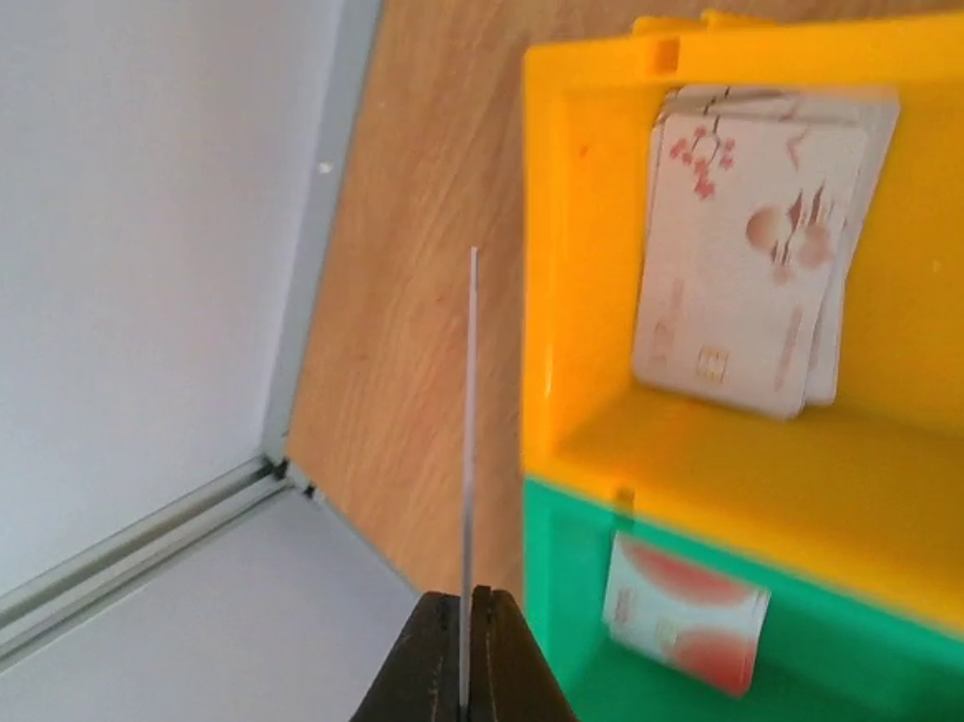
Operator: With sorted(objs, key=lambda o: o.x), would the card @ [752, 191] appear before or after a detection at the image's centre column?
(A) before
(B) after
Robot: B
Operator: Would a small pan to the left move the yellow bin @ [866, 497] closer to the edge of the picture?
(A) yes
(B) no
Robot: A
